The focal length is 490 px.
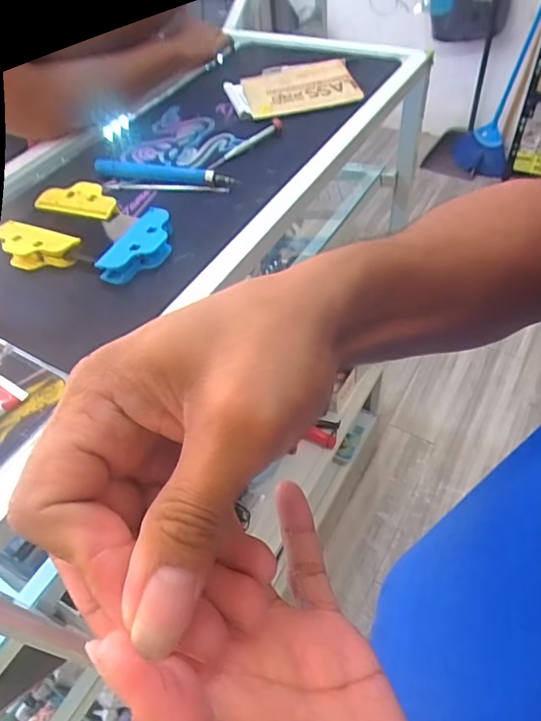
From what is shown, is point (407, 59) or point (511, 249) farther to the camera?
point (407, 59)

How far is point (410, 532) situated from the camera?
4.389 ft

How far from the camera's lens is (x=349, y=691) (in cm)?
16.0

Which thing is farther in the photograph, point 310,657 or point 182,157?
point 182,157

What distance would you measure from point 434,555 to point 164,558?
232 millimetres

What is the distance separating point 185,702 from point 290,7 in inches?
100.09

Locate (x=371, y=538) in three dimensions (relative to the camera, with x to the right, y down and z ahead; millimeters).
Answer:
(275, 484, 1326)

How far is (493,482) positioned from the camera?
288mm

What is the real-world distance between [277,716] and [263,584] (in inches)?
1.44

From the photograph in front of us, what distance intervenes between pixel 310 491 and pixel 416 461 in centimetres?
32.3

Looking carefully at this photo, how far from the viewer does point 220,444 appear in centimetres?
13.7

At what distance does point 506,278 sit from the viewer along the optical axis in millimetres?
283

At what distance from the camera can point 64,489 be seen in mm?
140

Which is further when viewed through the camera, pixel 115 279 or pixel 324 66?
pixel 324 66

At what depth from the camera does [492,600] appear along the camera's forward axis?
0.231m

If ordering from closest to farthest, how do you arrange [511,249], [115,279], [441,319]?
[441,319], [511,249], [115,279]

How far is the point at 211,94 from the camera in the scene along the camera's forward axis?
75.2cm

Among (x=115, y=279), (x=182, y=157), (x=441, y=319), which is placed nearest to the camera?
(x=441, y=319)

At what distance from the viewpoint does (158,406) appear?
15.2 centimetres

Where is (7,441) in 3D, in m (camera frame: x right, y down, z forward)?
(-0.206, 0.063, 0.381)

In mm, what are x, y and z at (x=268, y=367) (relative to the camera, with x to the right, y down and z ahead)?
(0, 2, 147)

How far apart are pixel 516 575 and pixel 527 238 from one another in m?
0.186

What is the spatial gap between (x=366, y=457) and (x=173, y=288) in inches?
44.02
